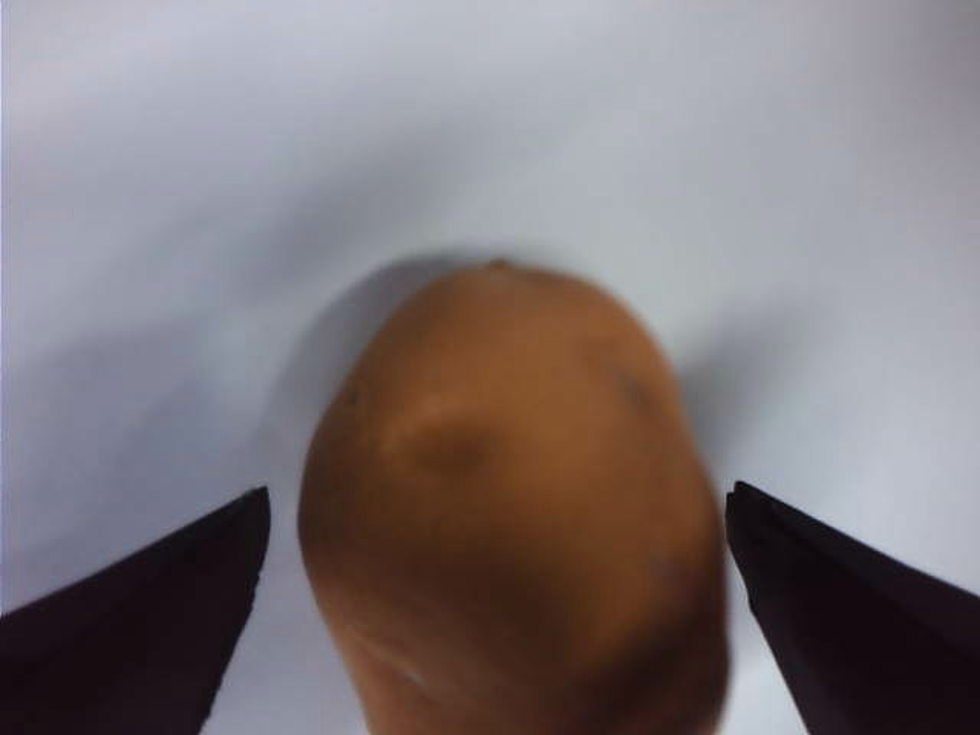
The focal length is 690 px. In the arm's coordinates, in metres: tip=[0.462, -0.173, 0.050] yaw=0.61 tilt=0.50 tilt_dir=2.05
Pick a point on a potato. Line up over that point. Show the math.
Potato: at (513, 507)
Where the gripper would land: (501, 509)
Offset right in the image: about 0.000 m
Offset up in the image: about 0.001 m
Image right, in the arm's axes = (cos(yaw), sin(yaw)) = (cos(0.61), sin(0.61)) = (0.820, 0.573)
Image up, in the arm's axes = (-sin(yaw), cos(yaw)) = (-0.573, 0.820)
Move = offset right * image right + offset up * image up = 0.000 * (0.820, 0.573) + 0.001 * (-0.573, 0.820) = (-0.001, 0.001) m
Target = tip + move = (0.462, -0.173) + (-0.001, 0.001) = (0.461, -0.172) m
Length of the move = sqrt((-0.001)^2 + 0.001^2) = 0.001 m
Lined up to begin with (within 0.02 m)? 0.001 < 0.02, so yes
